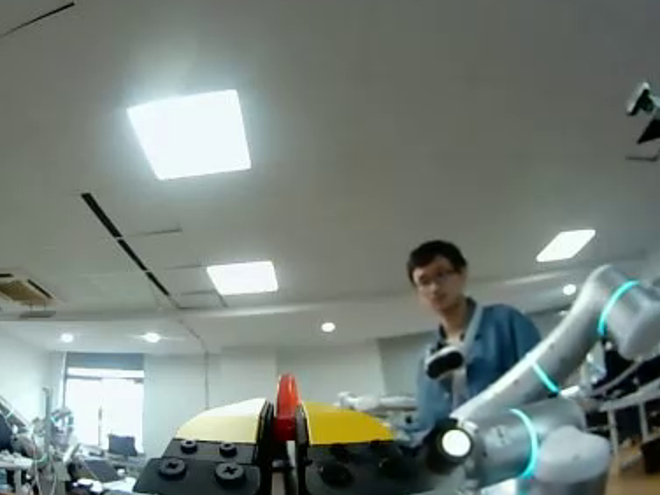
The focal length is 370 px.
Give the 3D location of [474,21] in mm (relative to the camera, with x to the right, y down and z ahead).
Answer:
(729, -1072, 1458)

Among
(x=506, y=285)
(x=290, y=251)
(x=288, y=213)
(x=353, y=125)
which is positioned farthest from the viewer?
(x=506, y=285)

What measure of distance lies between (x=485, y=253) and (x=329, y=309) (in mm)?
1827

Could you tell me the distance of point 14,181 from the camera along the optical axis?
1799 mm

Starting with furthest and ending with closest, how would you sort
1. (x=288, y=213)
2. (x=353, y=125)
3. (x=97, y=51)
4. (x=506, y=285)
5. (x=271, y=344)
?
(x=271, y=344)
(x=506, y=285)
(x=288, y=213)
(x=353, y=125)
(x=97, y=51)

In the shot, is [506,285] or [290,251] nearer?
[290,251]

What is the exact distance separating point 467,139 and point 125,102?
2.02 metres

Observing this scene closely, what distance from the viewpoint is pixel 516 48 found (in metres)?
1.59

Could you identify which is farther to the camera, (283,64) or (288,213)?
(288,213)

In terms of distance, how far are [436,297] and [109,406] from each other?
18.654 feet

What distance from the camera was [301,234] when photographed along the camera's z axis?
9.571ft

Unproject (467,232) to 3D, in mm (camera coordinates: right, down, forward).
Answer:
(1271, -133, 3262)

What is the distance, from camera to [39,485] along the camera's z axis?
5.319 feet

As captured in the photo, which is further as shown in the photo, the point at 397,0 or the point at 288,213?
the point at 288,213

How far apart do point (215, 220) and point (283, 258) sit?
0.82 m

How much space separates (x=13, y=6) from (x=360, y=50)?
1655 mm

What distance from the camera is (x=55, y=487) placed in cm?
174.3

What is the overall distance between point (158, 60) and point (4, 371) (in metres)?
5.21

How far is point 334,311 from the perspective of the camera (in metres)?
4.24

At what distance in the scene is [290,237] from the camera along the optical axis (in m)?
2.94

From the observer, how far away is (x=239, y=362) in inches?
202.69

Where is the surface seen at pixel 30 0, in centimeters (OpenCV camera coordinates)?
(-123.9, -107.2, 92.3)

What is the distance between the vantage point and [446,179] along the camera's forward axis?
2.56 m
